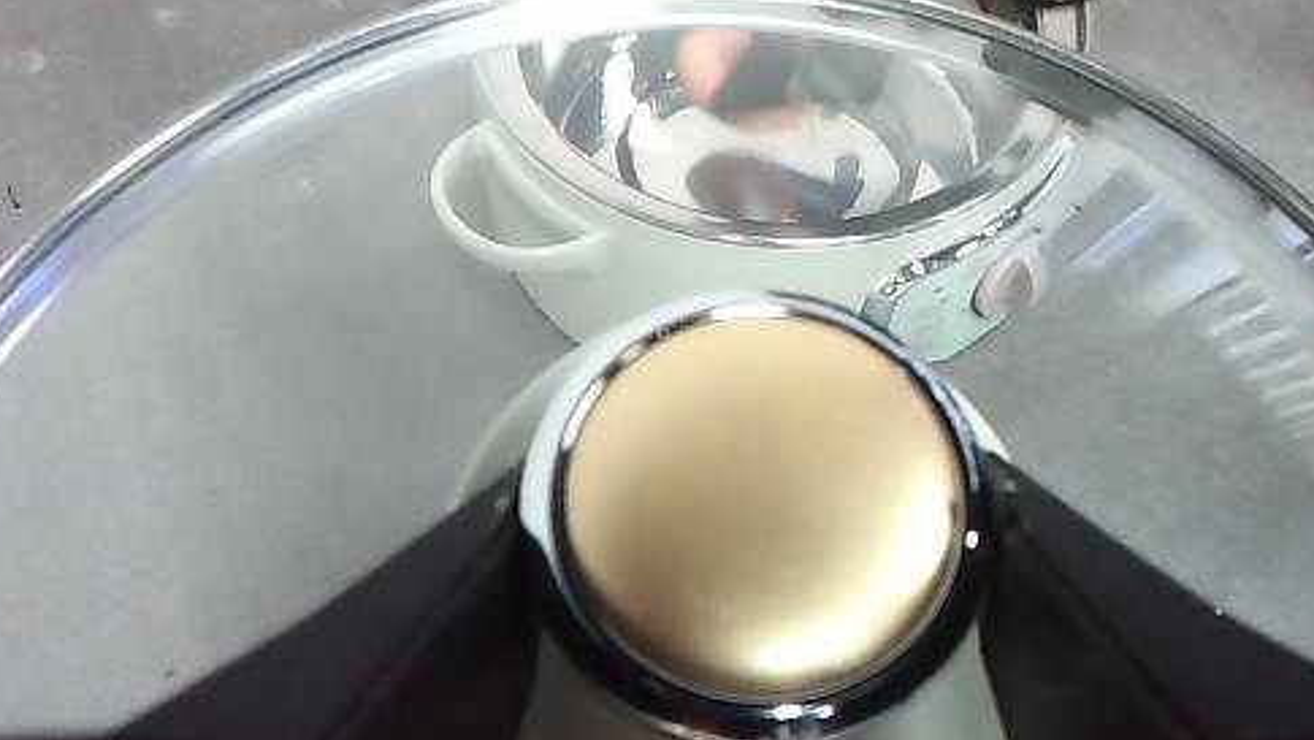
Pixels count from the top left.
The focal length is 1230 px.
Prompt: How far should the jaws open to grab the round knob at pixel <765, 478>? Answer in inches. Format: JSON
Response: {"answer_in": 1.4}

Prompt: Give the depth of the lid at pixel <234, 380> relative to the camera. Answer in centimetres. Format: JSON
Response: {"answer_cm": 51.2}

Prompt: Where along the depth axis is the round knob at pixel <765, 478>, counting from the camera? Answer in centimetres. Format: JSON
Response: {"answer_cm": 10.6}

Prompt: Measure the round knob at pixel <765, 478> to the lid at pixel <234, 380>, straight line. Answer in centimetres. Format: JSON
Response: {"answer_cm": 46.2}

